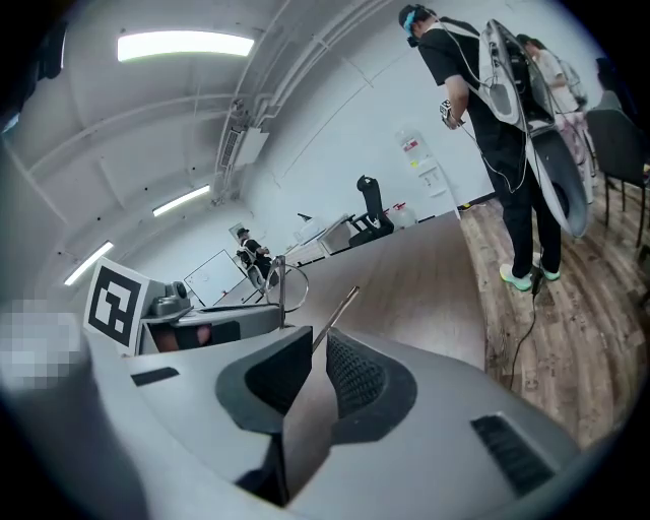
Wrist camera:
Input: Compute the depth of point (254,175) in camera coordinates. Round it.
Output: I'd estimate 330 centimeters.
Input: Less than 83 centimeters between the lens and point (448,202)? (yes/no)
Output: no
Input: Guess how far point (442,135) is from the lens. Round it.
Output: Depth: 122 centimeters.
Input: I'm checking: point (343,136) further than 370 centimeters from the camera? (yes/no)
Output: no
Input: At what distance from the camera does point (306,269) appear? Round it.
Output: The camera is 101 centimeters from point (306,269).
